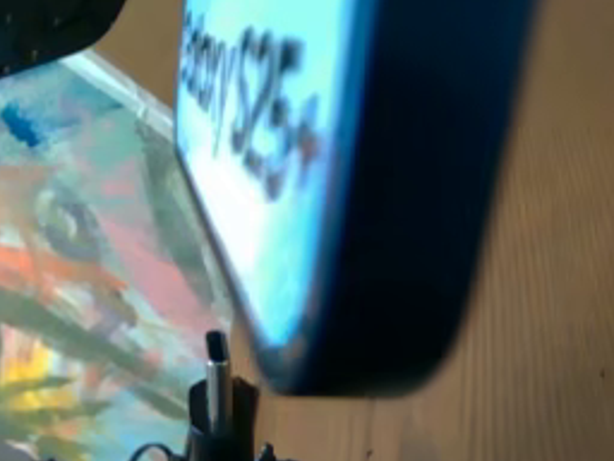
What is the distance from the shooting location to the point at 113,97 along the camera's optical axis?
92.8 cm

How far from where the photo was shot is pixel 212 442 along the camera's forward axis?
0.08 metres

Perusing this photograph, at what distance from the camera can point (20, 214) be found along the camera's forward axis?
3.462ft

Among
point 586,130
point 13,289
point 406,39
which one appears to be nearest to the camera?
point 406,39

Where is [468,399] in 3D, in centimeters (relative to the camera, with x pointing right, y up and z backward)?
(8.9, -9.5, -45.0)

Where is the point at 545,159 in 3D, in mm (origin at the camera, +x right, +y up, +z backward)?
(153, 46, -532)

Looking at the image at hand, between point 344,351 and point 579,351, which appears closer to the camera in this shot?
point 344,351

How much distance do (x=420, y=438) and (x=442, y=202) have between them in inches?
17.48

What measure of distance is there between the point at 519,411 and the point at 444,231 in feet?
1.33

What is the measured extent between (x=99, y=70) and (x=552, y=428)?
69.2 centimetres

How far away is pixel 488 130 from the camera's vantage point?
3.6cm

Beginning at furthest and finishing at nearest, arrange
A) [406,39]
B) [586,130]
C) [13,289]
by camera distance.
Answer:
[13,289], [586,130], [406,39]

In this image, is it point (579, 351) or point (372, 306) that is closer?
point (372, 306)

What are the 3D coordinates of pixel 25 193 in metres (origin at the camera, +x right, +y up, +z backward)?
(-0.388, 0.052, -1.033)

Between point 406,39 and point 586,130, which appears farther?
point 586,130

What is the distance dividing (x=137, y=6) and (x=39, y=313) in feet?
1.82

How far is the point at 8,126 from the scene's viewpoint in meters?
0.97

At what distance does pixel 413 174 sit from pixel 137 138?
95.6 cm

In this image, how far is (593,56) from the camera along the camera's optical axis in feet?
1.85

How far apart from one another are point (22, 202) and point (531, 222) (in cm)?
75.7

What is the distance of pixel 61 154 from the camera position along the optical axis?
0.99 meters

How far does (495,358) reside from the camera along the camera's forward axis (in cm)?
45.5

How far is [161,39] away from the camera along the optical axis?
878 mm
